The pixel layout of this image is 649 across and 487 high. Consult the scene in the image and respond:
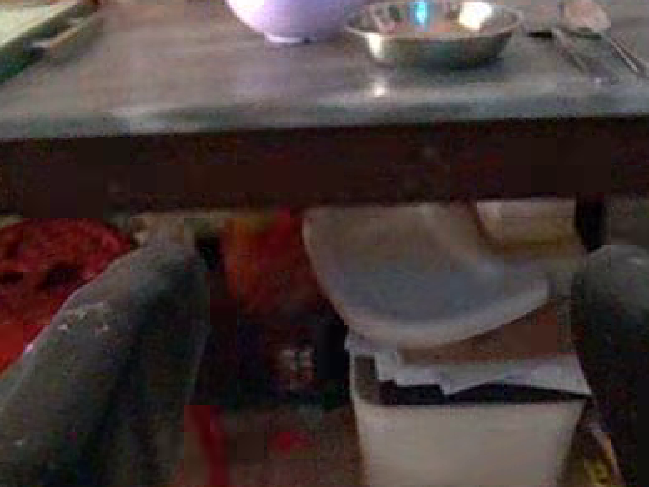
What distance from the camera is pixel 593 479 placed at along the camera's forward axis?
98.2cm

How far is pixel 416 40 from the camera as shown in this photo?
498 mm

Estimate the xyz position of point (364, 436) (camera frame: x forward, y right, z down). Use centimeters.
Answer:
(99.8, 5.9, 28.5)

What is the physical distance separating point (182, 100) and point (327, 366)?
2.359 ft

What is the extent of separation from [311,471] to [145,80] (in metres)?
0.687

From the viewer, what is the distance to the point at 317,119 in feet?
1.520

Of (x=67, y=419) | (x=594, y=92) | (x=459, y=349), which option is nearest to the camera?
(x=67, y=419)

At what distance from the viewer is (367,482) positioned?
99.6 cm

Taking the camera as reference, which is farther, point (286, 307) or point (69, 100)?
point (286, 307)

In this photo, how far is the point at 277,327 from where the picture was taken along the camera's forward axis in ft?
3.613

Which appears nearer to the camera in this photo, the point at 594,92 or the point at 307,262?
the point at 594,92

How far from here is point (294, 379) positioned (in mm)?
1141

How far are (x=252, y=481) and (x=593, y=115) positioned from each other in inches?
29.96

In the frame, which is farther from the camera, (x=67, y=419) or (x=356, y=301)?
(x=356, y=301)

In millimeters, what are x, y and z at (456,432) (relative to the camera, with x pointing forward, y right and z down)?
(976, 191, 275)

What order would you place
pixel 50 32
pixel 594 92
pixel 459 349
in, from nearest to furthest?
pixel 594 92
pixel 50 32
pixel 459 349

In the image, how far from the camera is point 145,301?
77 mm

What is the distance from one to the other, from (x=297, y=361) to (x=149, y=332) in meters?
1.067

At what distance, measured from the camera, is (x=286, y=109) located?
46.4 cm

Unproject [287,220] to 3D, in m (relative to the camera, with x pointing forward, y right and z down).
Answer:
(1.012, -0.055, -0.033)

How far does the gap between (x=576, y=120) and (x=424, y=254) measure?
1.613 ft

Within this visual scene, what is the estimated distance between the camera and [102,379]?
0.065 m

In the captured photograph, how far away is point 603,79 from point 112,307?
1.554ft
